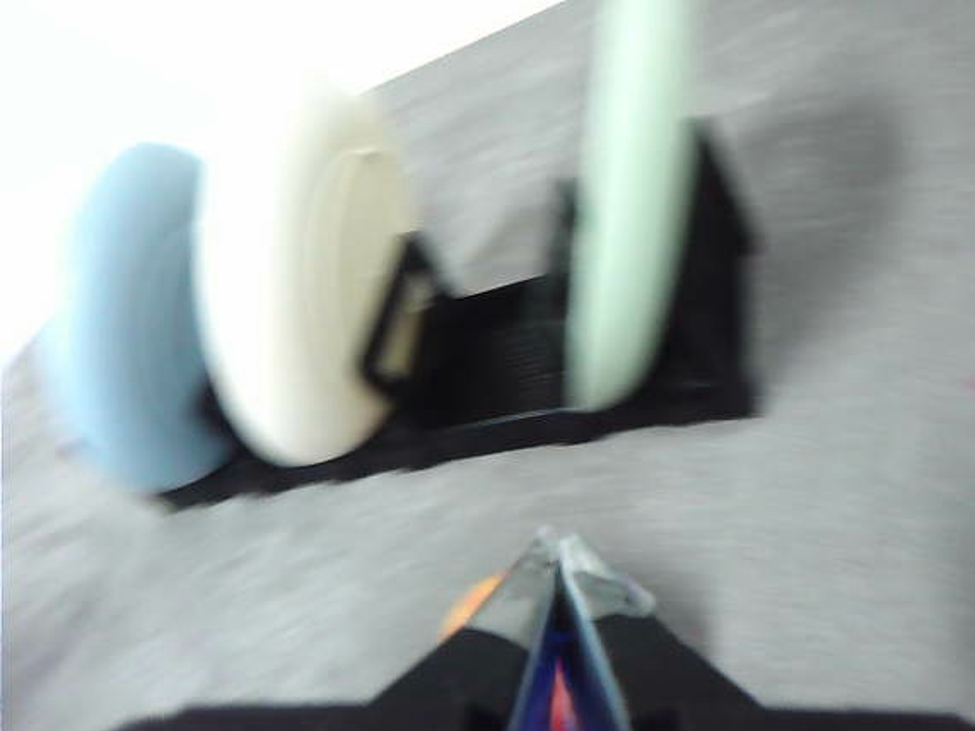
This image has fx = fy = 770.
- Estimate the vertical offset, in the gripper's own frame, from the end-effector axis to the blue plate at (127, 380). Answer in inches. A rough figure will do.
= down: 2
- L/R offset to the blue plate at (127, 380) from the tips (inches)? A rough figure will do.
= left: 8
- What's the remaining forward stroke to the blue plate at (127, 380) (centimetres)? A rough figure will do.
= 24
